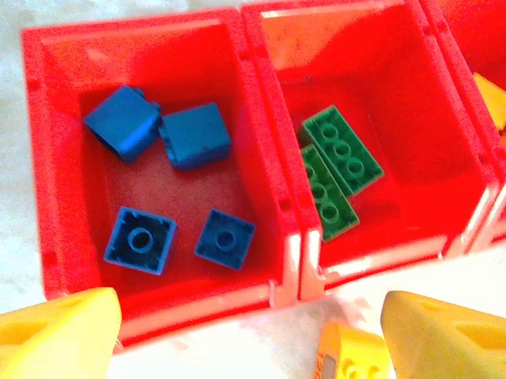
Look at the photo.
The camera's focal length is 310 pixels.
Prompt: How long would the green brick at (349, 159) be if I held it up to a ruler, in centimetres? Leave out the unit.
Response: 6.4

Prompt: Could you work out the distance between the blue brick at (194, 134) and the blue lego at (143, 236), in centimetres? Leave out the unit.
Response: 7.4

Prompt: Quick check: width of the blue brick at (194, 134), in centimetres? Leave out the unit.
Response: 4.3

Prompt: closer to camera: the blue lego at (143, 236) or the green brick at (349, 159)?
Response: blue lego

